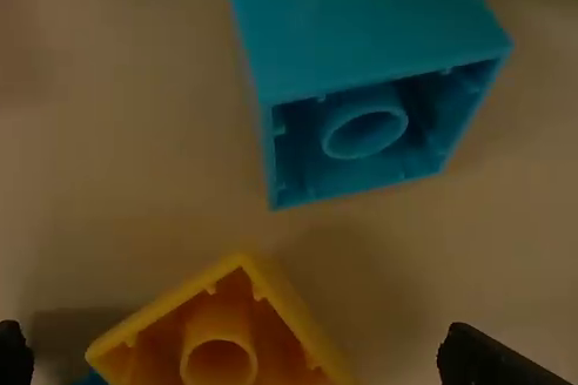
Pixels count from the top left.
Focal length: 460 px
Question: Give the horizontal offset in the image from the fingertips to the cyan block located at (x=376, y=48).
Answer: 2 centimeters to the right

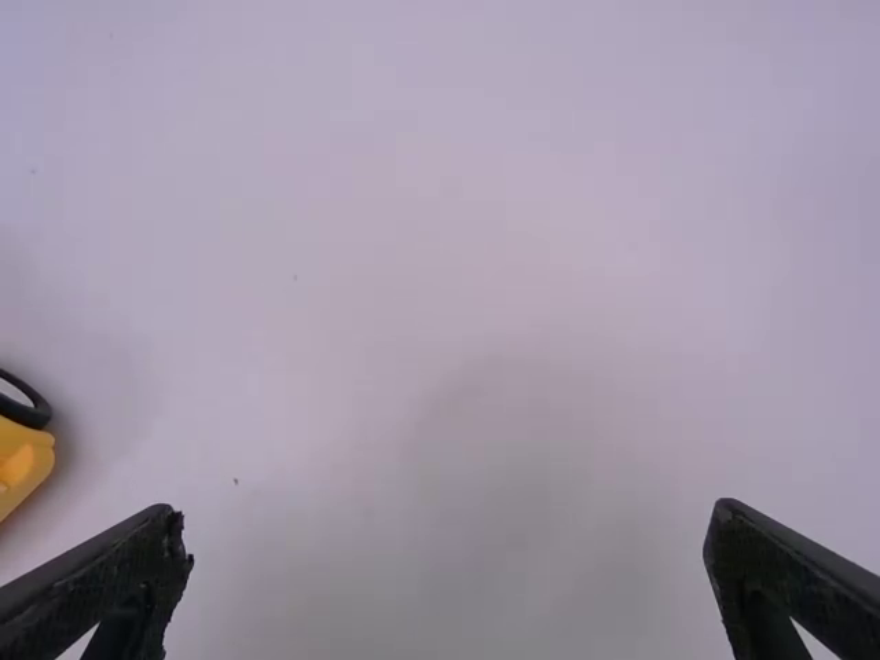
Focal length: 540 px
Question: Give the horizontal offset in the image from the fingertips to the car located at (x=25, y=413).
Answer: 11 centimeters to the left

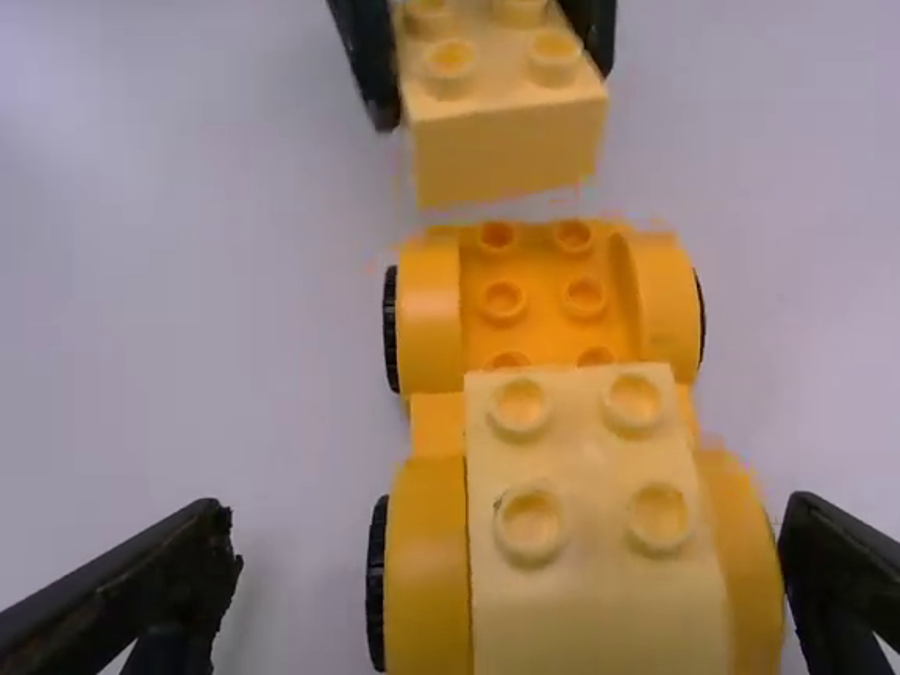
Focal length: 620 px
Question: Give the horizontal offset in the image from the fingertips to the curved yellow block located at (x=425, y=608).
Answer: 1 centimeter to the left

